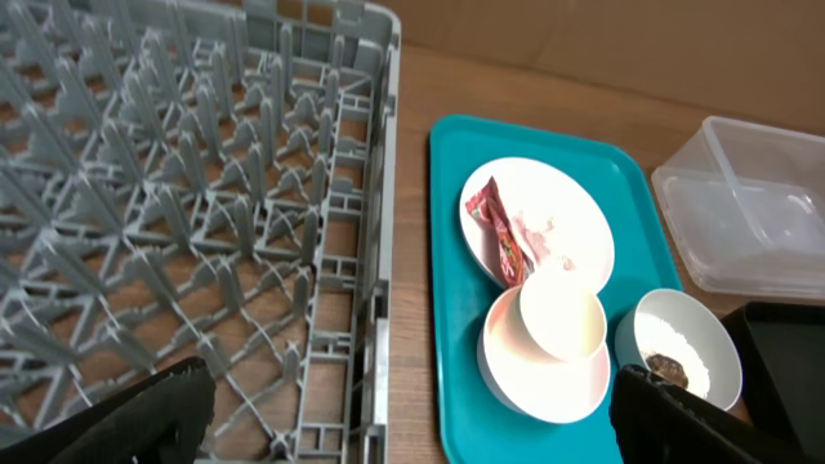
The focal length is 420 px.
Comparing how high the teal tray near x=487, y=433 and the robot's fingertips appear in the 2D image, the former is lower.
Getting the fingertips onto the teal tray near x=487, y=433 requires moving 64 mm to the right, 241 mm down and 176 mm forward.
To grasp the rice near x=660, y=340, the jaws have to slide right.
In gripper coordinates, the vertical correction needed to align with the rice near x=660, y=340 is 219 mm down.
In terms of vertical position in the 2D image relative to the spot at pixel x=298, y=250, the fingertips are further down.
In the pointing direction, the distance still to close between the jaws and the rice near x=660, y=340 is 270 mm.
